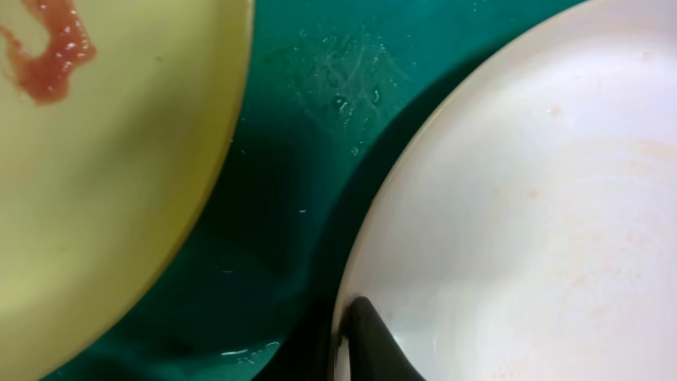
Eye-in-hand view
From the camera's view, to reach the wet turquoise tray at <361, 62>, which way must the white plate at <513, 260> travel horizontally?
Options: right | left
left
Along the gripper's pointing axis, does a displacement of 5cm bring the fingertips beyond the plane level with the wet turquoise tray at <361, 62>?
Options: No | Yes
Yes
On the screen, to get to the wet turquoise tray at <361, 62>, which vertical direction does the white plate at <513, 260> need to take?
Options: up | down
up
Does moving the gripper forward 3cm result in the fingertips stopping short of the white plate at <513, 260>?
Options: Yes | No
No
